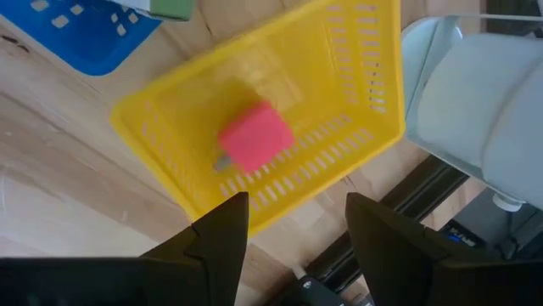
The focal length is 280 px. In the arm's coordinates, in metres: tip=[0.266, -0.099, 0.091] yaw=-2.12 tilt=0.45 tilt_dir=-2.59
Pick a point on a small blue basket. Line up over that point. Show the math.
Small blue basket: at (85, 34)
Spot straight below the gripper: (245, 130)
Error right in the image ≈ -0.062 m
Error up in the image ≈ 0.059 m
Image right, in the arm's axes = (cos(yaw), sin(yaw)) = (cos(-2.12), sin(-2.12)) = (-0.522, -0.853)
Image up, in the arm's axes = (-sin(yaw), cos(yaw)) = (0.853, -0.522)
Move = error right × image right + error up × image up = -0.062 × (-0.522, -0.853) + 0.059 × (0.853, -0.522) = (0.083, 0.022) m
Target = tip + move = (0.266, -0.099) + (0.083, 0.022) = (0.349, -0.077) m
Length of the move = √(0.083² + 0.022²) = 0.086 m
Lined up before moving (within 0.02 m)? 0.086 ≥ 0.02, so no
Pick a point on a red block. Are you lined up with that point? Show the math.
Red block: at (254, 139)
Spot straight below the gripper: (245, 130)
Error right in the image ≈ 0.005 m
Error up in the image ≈ -0.008 m
Image right, in the arm's axes = (cos(yaw), sin(yaw)) = (cos(-2.12), sin(-2.12)) = (-0.522, -0.853)
Image up, in the arm's axes = (-sin(yaw), cos(yaw)) = (0.853, -0.522)
Move = error right × image right + error up × image up = 0.005 × (-0.522, -0.853) + (-0.008) × (0.853, -0.522) = (-0.009, 0.000) m
Target = tip + move = (0.266, -0.099) + (-0.009, 0.000) = (0.257, -0.099) m
Length of the move = √((-0.009)² + 0.000²) = 0.009 m
Lined up (within 0.02 m)? 0.009 < 0.02, so yes
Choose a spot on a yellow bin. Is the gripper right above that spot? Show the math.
Yellow bin: at (312, 85)
Spot straight below the gripper: (245, 130)
Error right in the image ≈ 0.066 m
Error up in the image ≈ 0.007 m
Image right, in the arm's axes = (cos(yaw), sin(yaw)) = (cos(-2.12), sin(-2.12)) = (-0.522, -0.853)
Image up, in the arm's axes = (-sin(yaw), cos(yaw)) = (0.853, -0.522)
Move = error right × image right + error up × image up = 0.066 × (-0.522, -0.853) + 0.007 × (0.853, -0.522) = (-0.028, -0.060) m
Target = tip + move = (0.266, -0.099) + (-0.028, -0.060) = (0.238, -0.159) m
Length of the move = √((-0.028)² + (-0.060)²) = 0.066 m
Lined up (within 0.02 m)? 0.066 ≥ 0.02, so no
